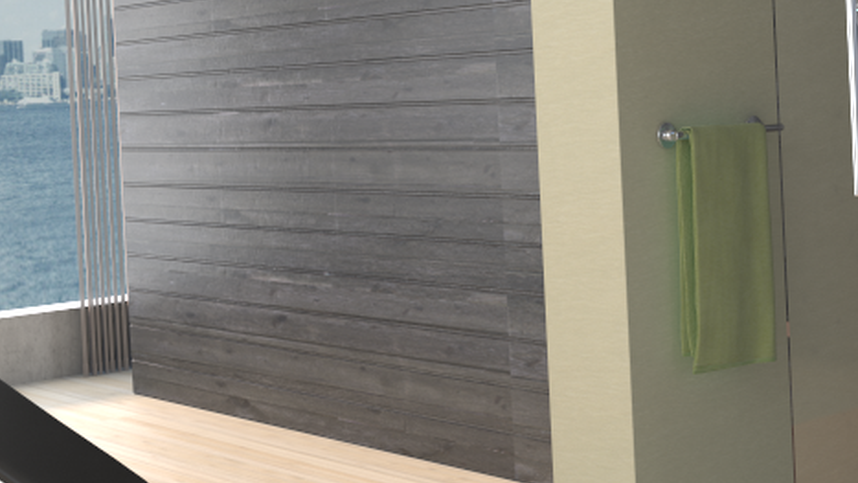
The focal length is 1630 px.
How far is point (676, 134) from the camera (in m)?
2.887
